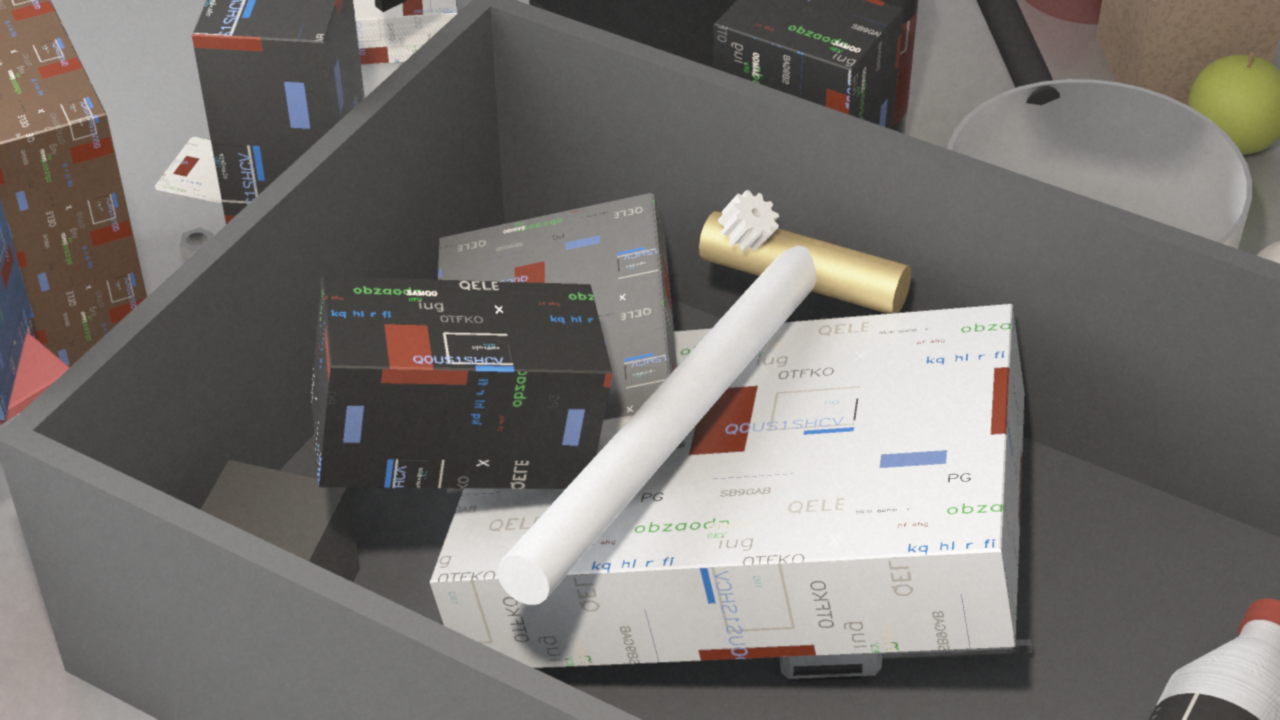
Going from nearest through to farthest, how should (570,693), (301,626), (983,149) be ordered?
(570,693), (301,626), (983,149)

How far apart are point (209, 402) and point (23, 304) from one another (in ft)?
0.361

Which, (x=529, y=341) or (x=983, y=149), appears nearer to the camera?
(x=529, y=341)

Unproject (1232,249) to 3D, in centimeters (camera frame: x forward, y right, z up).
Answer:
(106.9, 28.8, 5.4)

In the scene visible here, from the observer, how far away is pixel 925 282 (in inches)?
46.28

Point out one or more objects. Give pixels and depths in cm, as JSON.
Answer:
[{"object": "gear", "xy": [748, 221], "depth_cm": 113.3}, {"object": "hammer", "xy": [695, 390], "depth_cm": 103.5}]

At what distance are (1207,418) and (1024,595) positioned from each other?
0.431 feet

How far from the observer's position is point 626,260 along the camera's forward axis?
1151mm

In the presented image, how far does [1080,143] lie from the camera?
4.324ft

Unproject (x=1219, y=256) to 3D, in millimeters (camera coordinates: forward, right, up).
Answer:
(1065, 281, 50)

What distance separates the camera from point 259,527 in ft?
3.545

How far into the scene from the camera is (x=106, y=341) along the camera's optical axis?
102.8cm

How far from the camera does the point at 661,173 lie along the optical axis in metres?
1.229

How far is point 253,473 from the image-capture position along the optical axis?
1106mm

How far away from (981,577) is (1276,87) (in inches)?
20.49

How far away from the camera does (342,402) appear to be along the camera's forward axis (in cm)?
96.9

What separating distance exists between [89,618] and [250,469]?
0.368 feet

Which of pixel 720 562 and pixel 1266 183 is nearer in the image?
pixel 720 562
